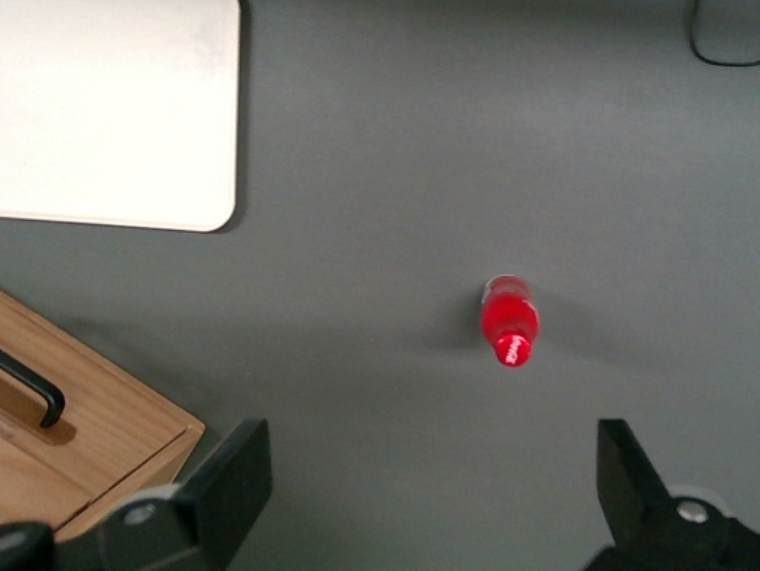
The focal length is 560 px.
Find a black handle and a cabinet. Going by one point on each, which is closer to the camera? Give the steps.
Black handle: pixel (32, 386), depth ≈ 49.0 cm
Cabinet: pixel (96, 419), depth ≈ 54.1 cm
Compare the depths: 49.0 < 54.1
Closer: black handle
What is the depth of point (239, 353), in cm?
62.5
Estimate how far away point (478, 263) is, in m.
0.603
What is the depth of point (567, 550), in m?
0.637
